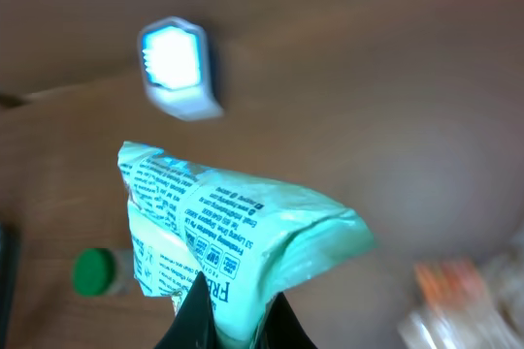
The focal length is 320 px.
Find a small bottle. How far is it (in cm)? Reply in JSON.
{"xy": [104, 265], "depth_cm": 43.1}
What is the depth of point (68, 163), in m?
0.642
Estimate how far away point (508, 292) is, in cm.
27.3
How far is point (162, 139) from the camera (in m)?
0.535
